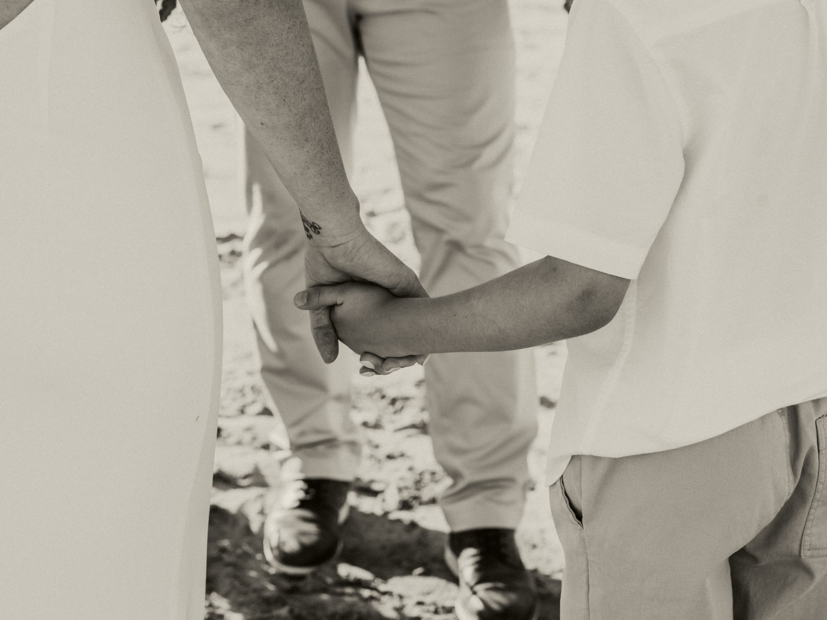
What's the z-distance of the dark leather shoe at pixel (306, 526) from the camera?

196.0 cm.

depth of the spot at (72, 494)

114.3 cm.

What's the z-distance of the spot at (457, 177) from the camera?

182.1 cm.

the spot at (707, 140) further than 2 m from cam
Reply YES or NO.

NO.

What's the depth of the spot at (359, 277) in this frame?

149.7 cm.

